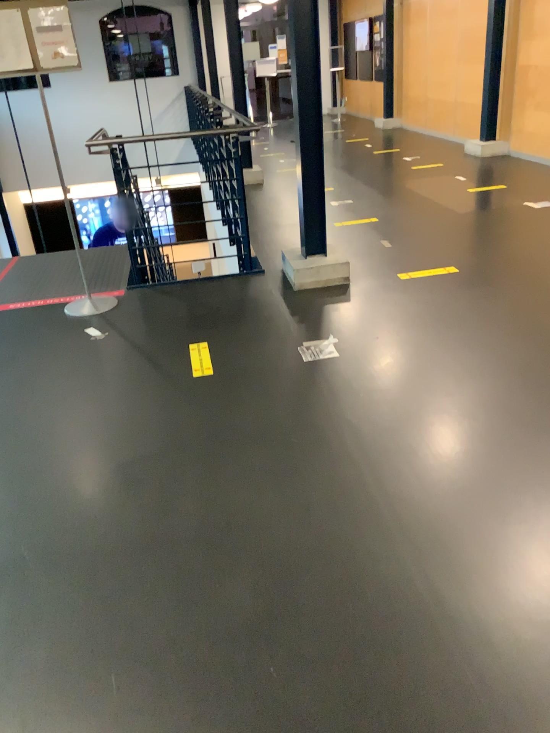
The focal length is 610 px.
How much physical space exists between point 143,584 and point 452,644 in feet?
2.92

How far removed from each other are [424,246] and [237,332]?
1966 mm

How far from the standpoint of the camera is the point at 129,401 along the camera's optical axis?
2.83 m

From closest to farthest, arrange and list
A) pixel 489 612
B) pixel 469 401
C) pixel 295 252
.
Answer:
1. pixel 489 612
2. pixel 469 401
3. pixel 295 252

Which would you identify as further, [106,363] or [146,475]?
[106,363]

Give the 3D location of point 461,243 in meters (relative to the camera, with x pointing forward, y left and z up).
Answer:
(4.62, -1.43, 0.88)

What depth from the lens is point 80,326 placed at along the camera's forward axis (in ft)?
12.3

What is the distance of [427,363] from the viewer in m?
2.93

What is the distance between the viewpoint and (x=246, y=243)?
446 centimetres

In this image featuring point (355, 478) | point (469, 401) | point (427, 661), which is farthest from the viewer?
point (469, 401)

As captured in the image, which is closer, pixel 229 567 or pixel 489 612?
pixel 489 612

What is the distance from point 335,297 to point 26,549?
242 centimetres

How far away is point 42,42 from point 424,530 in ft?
10.8

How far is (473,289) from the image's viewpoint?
377 centimetres

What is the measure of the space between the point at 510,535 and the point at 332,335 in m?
1.64

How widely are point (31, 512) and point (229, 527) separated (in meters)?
0.73

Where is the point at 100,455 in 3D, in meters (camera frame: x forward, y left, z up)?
(2.45, 0.70, -0.39)

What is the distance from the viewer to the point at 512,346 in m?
3.02

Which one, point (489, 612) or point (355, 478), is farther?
point (355, 478)

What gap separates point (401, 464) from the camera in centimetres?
224

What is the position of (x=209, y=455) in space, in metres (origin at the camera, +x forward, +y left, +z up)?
(2.39, 0.25, -0.38)

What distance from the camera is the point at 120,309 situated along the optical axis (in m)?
3.96

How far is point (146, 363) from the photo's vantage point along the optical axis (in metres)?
3.18
